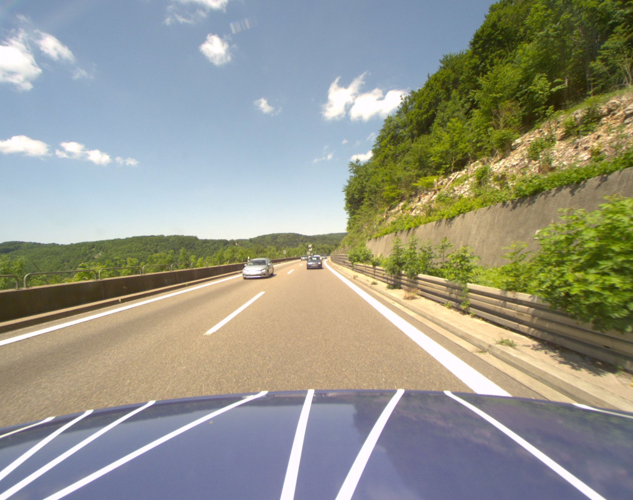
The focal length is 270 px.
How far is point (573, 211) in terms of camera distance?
562cm

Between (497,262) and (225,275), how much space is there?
18.6 meters

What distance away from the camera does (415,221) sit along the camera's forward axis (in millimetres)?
16666

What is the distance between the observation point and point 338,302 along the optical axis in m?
9.13

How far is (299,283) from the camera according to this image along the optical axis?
51.1ft

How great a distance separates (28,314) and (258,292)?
7.33 m

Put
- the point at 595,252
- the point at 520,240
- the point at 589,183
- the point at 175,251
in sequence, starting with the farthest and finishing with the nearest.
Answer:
the point at 175,251, the point at 520,240, the point at 589,183, the point at 595,252

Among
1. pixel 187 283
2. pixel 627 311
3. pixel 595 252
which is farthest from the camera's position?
pixel 187 283

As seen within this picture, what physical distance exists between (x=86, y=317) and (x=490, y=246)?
1224cm

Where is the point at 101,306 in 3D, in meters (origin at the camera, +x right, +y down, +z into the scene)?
(-7.13, 1.89, 8.62)

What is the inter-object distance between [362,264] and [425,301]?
1182 centimetres

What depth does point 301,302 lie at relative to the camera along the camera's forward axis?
922 centimetres

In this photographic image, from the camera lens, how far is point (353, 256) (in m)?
21.3

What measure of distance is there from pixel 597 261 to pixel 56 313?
11.7 meters

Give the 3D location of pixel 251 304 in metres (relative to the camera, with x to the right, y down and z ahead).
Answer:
(-2.32, 1.91, 9.27)

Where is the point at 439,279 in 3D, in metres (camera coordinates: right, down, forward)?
(3.85, 0.93, 8.37)

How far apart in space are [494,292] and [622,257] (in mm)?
2460

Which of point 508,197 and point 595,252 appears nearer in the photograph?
point 595,252

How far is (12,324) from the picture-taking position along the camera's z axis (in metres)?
6.47

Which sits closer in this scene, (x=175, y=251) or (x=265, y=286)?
(x=265, y=286)

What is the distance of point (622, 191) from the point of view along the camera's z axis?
4808 millimetres

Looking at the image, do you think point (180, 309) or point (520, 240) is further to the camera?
point (180, 309)

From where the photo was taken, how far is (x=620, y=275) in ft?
8.65
